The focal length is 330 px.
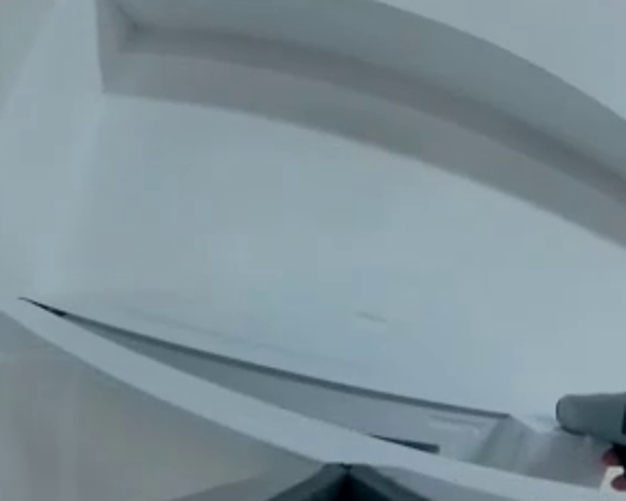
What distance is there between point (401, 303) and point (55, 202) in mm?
621

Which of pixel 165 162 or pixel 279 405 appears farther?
pixel 165 162

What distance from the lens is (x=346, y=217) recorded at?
1.815ft

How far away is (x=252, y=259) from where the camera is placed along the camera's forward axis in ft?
1.777

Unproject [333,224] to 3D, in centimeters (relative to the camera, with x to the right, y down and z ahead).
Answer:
(3.4, -4.4, 55.1)

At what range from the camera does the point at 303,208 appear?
553 mm

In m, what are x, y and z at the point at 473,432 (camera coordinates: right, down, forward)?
(0.112, 0.126, 0.191)

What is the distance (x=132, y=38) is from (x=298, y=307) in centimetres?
61.7

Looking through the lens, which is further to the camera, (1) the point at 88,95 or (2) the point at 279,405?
(1) the point at 88,95

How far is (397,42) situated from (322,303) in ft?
1.469

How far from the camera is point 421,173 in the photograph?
1.856 feet

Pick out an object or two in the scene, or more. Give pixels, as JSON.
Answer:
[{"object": "door", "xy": [158, 399]}]

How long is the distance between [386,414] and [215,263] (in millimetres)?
412

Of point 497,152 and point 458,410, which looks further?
point 497,152

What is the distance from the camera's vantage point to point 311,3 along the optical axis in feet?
1.504

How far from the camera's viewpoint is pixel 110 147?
0.557 metres

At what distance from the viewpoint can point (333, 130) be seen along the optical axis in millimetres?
569

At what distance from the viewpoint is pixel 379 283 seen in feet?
1.783
